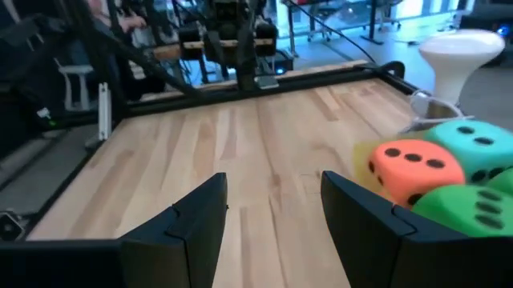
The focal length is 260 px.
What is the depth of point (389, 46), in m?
4.09
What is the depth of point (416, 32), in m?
4.23
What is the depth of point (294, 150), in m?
0.48
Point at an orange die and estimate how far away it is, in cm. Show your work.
Pixel: (414, 166)
Edges: (380, 182), (448, 152)
Span in the image = sqrt((448 - 380)^2 + (182 - 152)^2) = 74 px
Real span: about 8.1 cm
Distance from the camera = focal length * real span / span in the image = 260 * 8.1 / 74 = 28.5 cm
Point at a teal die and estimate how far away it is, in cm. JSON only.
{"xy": [476, 140], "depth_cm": 27.2}
